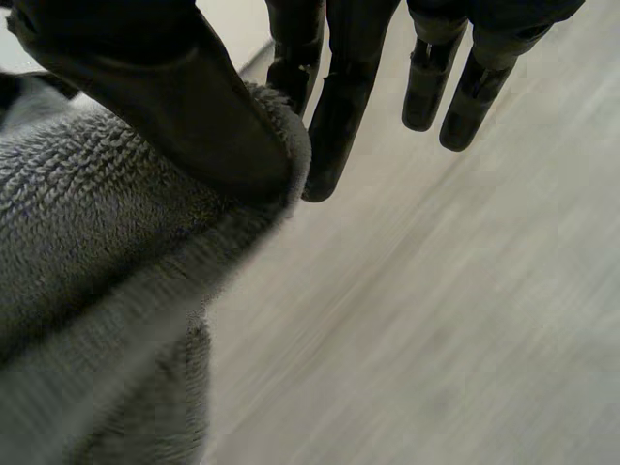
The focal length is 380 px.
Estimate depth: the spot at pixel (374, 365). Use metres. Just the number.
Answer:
0.562
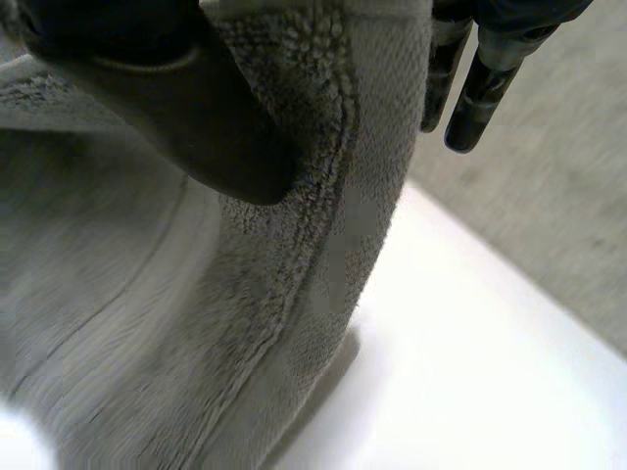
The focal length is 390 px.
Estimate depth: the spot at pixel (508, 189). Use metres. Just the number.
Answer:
0.610
